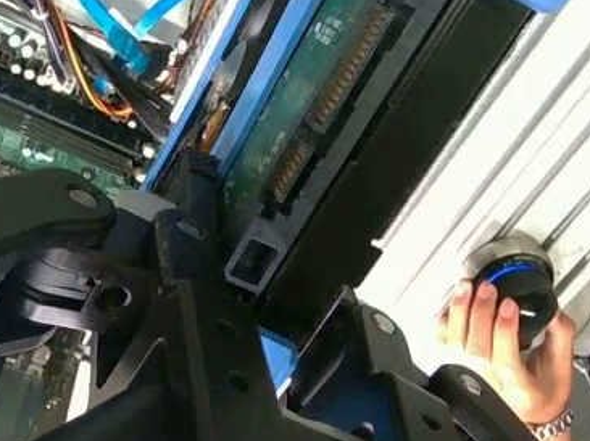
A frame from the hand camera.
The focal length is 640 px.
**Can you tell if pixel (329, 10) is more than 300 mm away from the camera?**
No

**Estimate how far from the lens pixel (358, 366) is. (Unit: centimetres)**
It's roughly 11.4 cm from the lens.

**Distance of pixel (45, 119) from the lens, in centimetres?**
Around 41.4 cm.

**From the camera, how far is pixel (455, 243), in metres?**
It's about 0.535 m away.

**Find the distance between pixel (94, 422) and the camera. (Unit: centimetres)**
Maybe 7.1 cm.

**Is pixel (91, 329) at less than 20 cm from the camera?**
Yes

